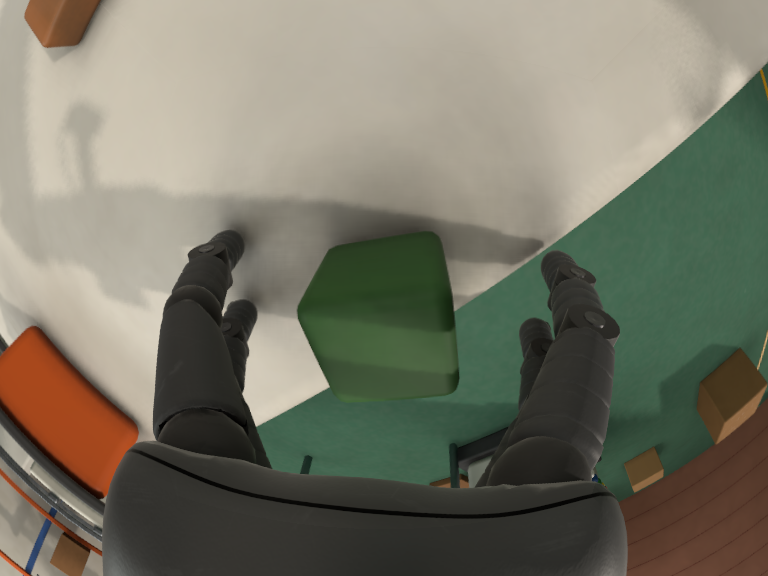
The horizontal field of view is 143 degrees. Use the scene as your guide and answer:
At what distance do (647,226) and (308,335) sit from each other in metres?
1.351

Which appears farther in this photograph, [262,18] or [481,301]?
[481,301]

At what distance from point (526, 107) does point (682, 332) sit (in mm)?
1950

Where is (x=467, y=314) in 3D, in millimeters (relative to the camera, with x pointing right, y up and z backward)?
(327, -104, -1170)

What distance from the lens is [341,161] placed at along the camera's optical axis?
0.113m

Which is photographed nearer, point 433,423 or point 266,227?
point 266,227

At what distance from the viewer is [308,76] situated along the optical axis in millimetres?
95

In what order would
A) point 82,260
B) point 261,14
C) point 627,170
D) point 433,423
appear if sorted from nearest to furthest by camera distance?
point 261,14 < point 627,170 < point 82,260 < point 433,423

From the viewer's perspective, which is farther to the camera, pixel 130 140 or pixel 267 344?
pixel 267 344

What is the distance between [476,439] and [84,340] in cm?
190.7

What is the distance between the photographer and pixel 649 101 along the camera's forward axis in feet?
0.263

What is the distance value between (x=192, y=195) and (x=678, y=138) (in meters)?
0.243

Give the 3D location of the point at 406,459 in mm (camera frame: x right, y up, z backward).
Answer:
(152, -1155, -1845)

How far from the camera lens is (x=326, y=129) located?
107 mm

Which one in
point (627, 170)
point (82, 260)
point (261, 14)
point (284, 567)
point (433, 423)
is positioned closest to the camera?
point (284, 567)

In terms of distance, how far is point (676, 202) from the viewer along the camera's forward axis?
805 millimetres

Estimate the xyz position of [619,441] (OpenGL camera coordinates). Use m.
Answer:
(1.872, -1.220, -1.718)

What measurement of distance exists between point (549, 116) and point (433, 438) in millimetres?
1865

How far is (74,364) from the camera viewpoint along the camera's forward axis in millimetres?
244

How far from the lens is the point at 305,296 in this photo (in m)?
0.096

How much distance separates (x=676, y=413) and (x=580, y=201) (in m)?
2.927

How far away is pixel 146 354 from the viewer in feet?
0.644

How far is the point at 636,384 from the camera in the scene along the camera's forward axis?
1.354m
